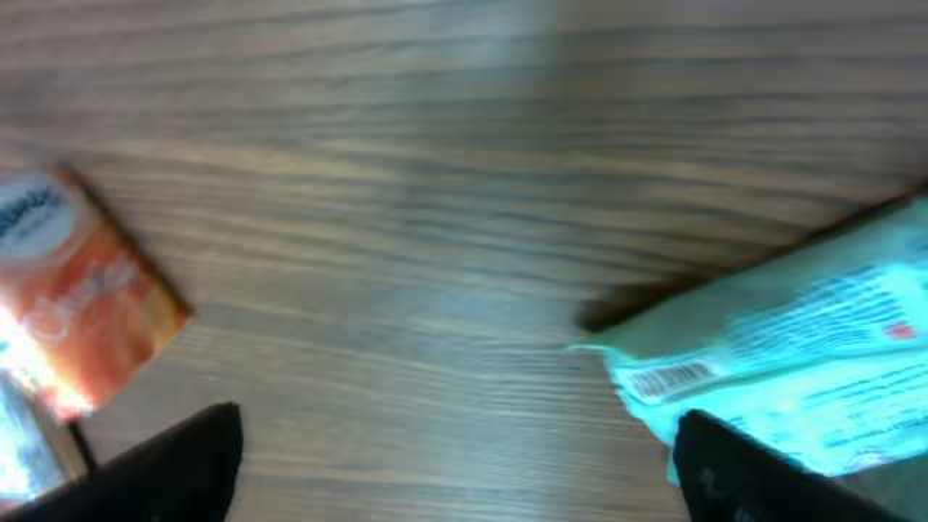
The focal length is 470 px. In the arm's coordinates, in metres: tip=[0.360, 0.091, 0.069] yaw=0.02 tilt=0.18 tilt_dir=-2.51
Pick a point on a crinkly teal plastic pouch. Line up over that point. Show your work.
Crinkly teal plastic pouch: at (785, 348)
Going straight down, the gripper lands at: (493, 251)
Gap right in the picture: about 0.087 m
Gap up in the picture: about -0.012 m
Picture right, in the arm's axes = (cos(yaw), sin(yaw)) = (cos(0.02), sin(0.02)) = (1.000, 0.020)
Picture up, in the arm's axes = (-sin(yaw), cos(yaw)) = (-0.020, 1.000)
Move = gap right * picture right + gap up * picture up = 0.087 * (1.000, 0.020) + (-0.012) * (-0.020, 1.000) = (0.087, -0.010) m
Target = tip + move = (0.360, 0.091) + (0.087, -0.010) = (0.447, 0.081) m
Length of the move = sqrt(0.087^2 + (-0.010)^2) = 0.088 m
Lined up before the move (within 0.02 m)? 0.088 >= 0.02, so no
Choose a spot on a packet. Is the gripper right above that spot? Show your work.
Packet: at (92, 312)
Going straight down, the gripper lands at: (493, 251)
Gap right in the picture: about -0.137 m
Gap up in the picture: about -0.019 m
Picture right, in the arm's axes = (cos(yaw), sin(yaw)) = (cos(0.02), sin(0.02)) = (1.000, 0.020)
Picture up, in the arm's axes = (-sin(yaw), cos(yaw)) = (-0.020, 1.000)
Move = gap right * picture right + gap up * picture up = -0.137 * (1.000, 0.020) + (-0.019) * (-0.020, 1.000) = (-0.137, -0.022) m
Target = tip + move = (0.360, 0.091) + (-0.137, -0.022) = (0.223, 0.069) m
Length of the move = sqrt((-0.137)^2 + (-0.022)^2) = 0.139 m
Lined up (within 0.02 m)? 0.139 >= 0.02, so no
